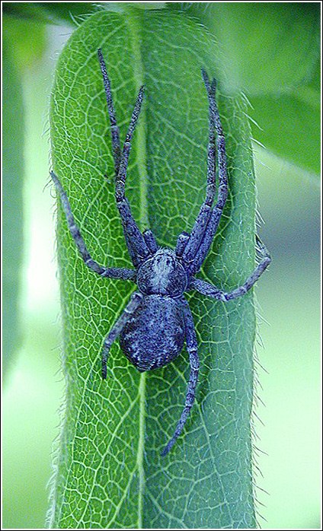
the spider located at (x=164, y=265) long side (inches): 0.7
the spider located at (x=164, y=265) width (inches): 0.4
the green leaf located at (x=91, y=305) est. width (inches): 0.3
